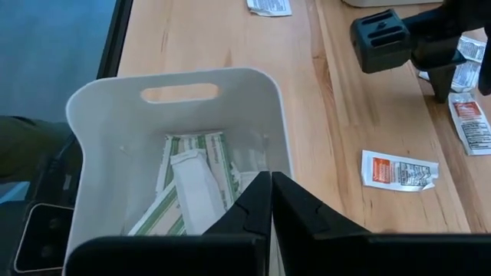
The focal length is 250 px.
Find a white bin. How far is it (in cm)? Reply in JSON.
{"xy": [120, 125], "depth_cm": 20.0}
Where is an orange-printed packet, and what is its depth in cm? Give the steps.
Location: (391, 172)
Endpoints: (361, 167), (434, 179)
Span in pixels = √((434 - 361)² + (179 - 167)²) = 74 px
Real span ≈ 6.1 cm
Distance = focal length × real span / span in pixels = 250 × 6.1 / 74 = 20.6 cm
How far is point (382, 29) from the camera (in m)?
0.187
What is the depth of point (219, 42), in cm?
28.0
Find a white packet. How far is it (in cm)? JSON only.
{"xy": [469, 119], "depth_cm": 23.2}
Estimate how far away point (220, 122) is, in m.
0.222
